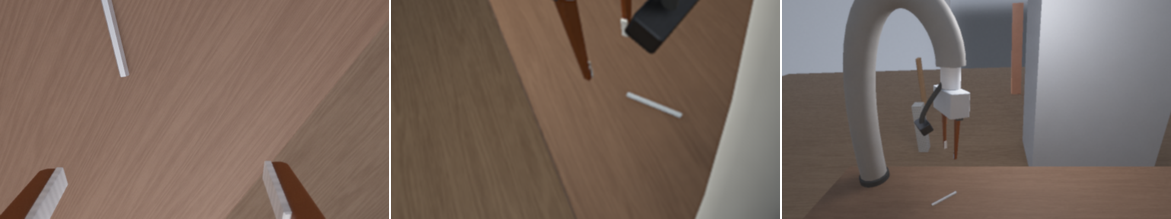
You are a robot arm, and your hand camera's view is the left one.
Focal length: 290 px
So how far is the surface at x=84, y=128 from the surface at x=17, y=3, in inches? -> 3.7 in
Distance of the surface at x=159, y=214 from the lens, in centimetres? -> The camera is 24.1 cm from the surface at x=159, y=214.
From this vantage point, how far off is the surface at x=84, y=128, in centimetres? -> About 21.7 cm from the camera.
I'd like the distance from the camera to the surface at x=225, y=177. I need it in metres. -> It's about 0.226 m away.
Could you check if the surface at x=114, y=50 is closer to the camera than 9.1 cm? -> No.
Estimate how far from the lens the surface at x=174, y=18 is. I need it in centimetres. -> 18.6 cm or so.
